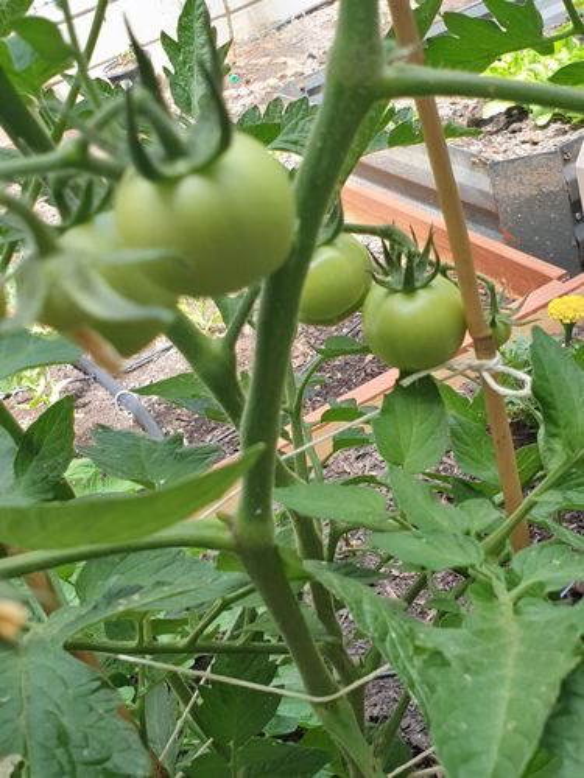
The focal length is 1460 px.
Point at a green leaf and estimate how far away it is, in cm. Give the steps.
Position in the image: (142, 587)
Edges: (50, 620), (246, 576)
Span in the image = √((246 - 50)² + (620 - 576)²) = 201 px
True span ≈ 9.1 cm
Distance = focal length · true span / span in the image = 1460 · 9.1 / 201 = 66.1 cm
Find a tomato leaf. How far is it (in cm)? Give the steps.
Position in the image: (148, 456)
Edges: (80, 448), (215, 461)
Span in the image = √((215 - 80)² + (461 - 448)²) = 136 px
True span ≈ 7.4 cm
Distance = focal length · true span / span in the image = 1460 · 7.4 / 136 = 79.4 cm
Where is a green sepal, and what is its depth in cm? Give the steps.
Position in the image: (137, 145)
Edges: (125, 94), (150, 179)
Span in the image = √((150 - 125)² + (179 - 94)²) = 89 px
True span ≈ 2.8 cm
Distance = focal length · true span / span in the image = 1460 · 2.8 / 89 = 45.9 cm
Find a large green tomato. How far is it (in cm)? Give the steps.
Position in the image: (214, 220)
Edges: (119, 229), (293, 210)
Span in the image = √((293 - 119)² + (229 - 210)²) = 175 px
True span ≈ 5.4 cm
Distance = focal length · true span / span in the image = 1460 · 5.4 / 175 = 45.1 cm
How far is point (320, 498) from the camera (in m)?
0.648
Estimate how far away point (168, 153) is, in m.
0.461
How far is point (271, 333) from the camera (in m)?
0.538
